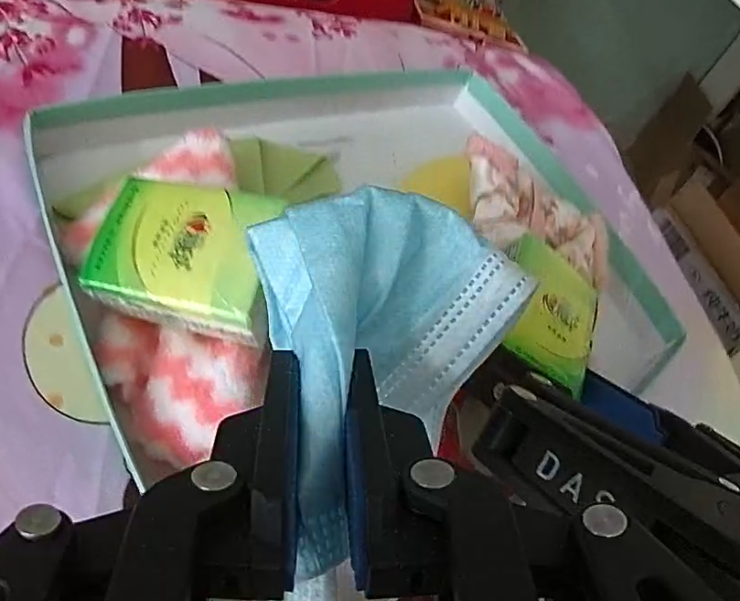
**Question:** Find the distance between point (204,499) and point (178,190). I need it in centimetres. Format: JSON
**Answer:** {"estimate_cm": 13.1}

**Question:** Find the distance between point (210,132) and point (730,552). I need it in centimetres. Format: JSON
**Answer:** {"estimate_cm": 21.9}

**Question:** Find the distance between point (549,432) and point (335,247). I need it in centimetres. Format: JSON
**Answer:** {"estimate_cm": 6.4}

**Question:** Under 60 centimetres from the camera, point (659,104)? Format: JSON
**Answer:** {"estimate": false}

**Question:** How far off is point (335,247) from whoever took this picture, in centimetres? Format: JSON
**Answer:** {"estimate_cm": 12.0}

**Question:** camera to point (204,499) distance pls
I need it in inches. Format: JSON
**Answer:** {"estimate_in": 2.9}

